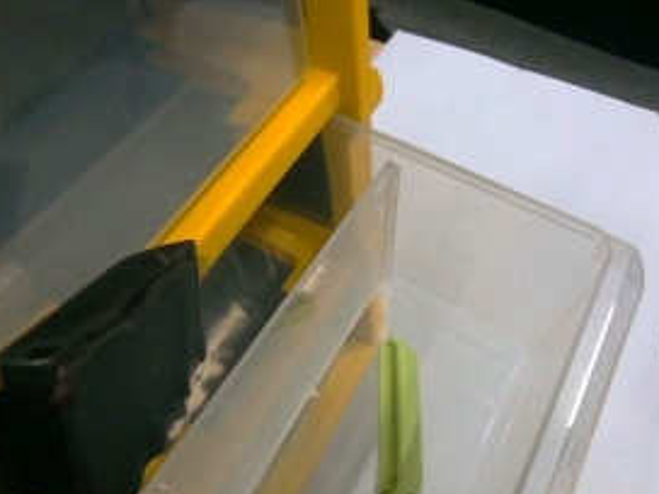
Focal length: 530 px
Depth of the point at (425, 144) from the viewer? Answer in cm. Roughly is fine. Depth: 43 cm.
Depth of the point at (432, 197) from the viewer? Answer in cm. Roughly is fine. Depth: 17 cm.
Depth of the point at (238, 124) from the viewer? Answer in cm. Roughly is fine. Depth: 14 cm.
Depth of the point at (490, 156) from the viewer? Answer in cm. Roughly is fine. Depth: 41 cm.
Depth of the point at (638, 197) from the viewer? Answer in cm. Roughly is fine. Depth: 38 cm.
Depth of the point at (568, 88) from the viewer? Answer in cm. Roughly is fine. Depth: 45 cm.
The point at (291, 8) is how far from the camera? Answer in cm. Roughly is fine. It's 14 cm away.
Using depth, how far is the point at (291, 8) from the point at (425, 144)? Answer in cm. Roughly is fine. ~30 cm
